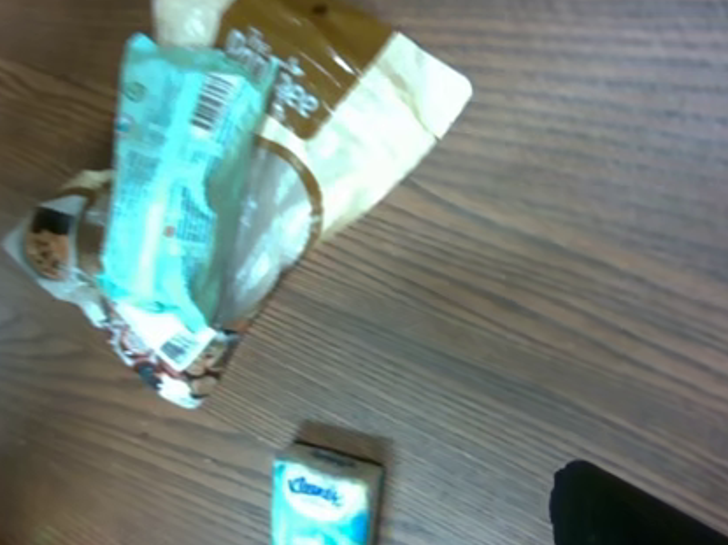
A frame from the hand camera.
### Determine the left-right offset of the teal packet seen at (193,97) from the fingertips. A rough figure will do. Reply in plain English.
The arm's lateral step to align the jaws with the teal packet seen at (193,97) is 4cm to the left.

### Quick check: fingertips to the teal packet seen at (193,97), along the approach axis, how far? A rough figure will do. Reply in plain English.
The axial distance from the jaws to the teal packet seen at (193,97) is 19cm.

